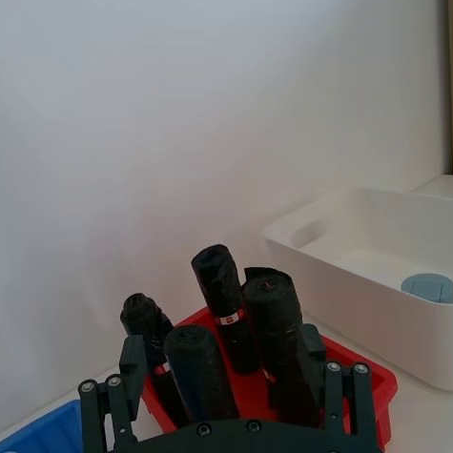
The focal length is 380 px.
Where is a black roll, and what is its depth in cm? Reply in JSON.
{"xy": [214, 266], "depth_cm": 39.4}
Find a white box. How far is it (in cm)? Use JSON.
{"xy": [349, 248], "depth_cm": 61.7}
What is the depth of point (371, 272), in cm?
56.6
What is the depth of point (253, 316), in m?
0.32
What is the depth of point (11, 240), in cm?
44.8
